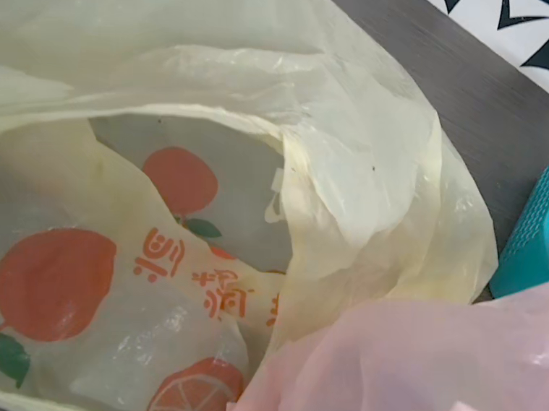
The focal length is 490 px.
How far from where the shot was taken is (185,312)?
29.1 centimetres

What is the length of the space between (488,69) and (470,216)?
268mm

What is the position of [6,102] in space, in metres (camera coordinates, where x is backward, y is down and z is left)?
(-0.171, -0.025, 0.071)

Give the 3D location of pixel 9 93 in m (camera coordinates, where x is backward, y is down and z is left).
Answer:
(-0.171, -0.028, 0.071)

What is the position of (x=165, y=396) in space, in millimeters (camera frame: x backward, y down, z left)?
(-288, 100, 57)

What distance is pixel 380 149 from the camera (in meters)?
0.274

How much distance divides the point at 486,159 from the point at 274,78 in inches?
13.44

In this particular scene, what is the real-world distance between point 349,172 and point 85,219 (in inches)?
5.83

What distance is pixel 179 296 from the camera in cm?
29.0

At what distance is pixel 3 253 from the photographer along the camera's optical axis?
294mm

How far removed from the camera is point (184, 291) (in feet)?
0.953

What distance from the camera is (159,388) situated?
0.287 metres

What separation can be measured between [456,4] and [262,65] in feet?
1.378

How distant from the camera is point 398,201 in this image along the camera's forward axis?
0.288m

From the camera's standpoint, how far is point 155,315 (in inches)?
11.37

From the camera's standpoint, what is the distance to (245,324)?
1.019 feet
